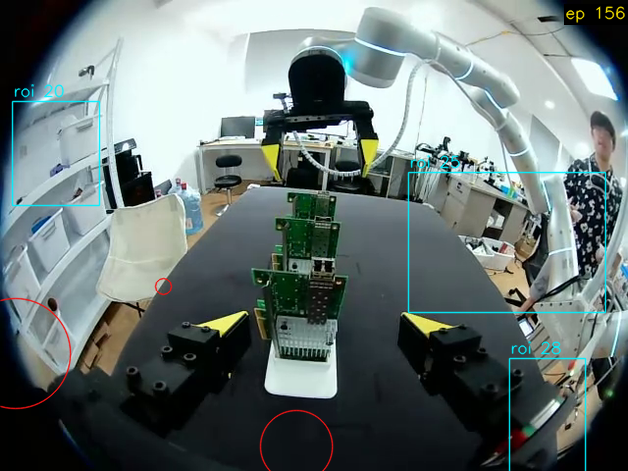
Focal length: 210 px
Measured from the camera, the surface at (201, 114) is 203.6 centimeters away.
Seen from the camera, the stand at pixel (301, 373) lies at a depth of 19.9 centimeters.
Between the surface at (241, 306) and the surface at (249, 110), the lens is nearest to the surface at (241, 306).
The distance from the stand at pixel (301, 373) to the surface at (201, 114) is 306.2 centimeters.
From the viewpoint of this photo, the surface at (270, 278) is 13.5 centimeters away.
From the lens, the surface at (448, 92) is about 204.2 centimeters away.
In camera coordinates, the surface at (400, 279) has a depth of 36.3 centimeters.
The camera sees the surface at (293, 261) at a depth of 21.9 centimeters.
